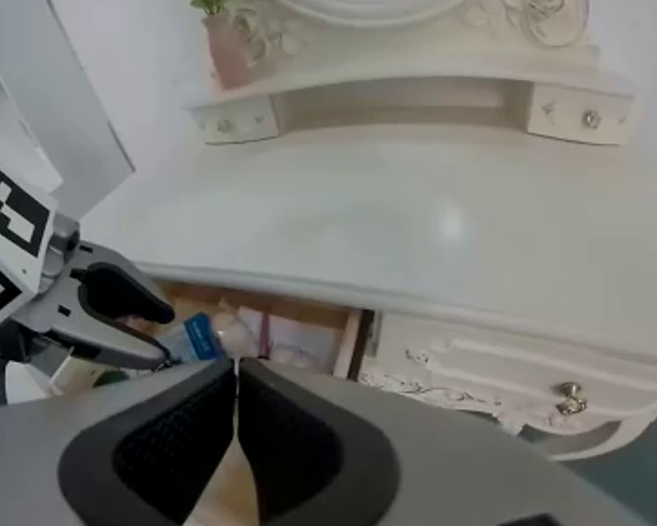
Estimate depth: the pink flower vase at column 230, row 44. Measure in cm. Round it. Answer in JSON.
Answer: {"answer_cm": 35}
the surface at column 441, row 104 or the surface at column 155, row 186 nearer to camera
Answer in JSON.
Answer: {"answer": "surface at column 155, row 186"}
In this image, is the surface at column 13, row 299 over 20 centimetres away from the camera? Answer in JSON.
Answer: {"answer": false}
Say which is more distant from the camera: the surface at column 304, row 60 or the surface at column 359, row 159. Answer in JSON.
Answer: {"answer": "surface at column 304, row 60"}
What's the range from the camera to the surface at column 182, row 202 (cm)? Round it. Answer in JSON.
Answer: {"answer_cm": 34}
What's the camera depth reading for the surface at column 232, row 173 (cm)? Round it. Answer in JSON.
Answer: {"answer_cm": 38}
